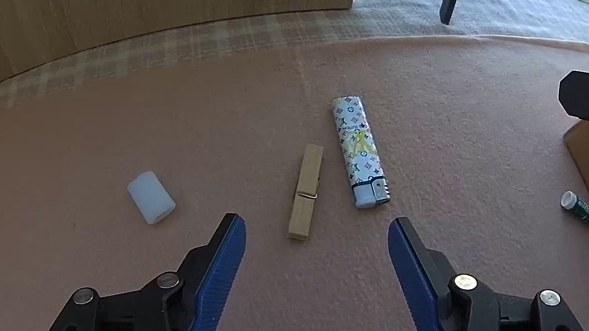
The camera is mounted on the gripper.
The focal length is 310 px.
After a pan to centre the small white translucent cap at (150, 196) that goes twice as far as needed, on which side of centre does the small white translucent cap at (150, 196) end up, left or right?
Right.
From the camera's view, which side of the wooden clothespin faces away from the small white translucent cap at (150, 196), right or left, so a sideways reach there won't hit the small white translucent cap at (150, 196)?
Right.
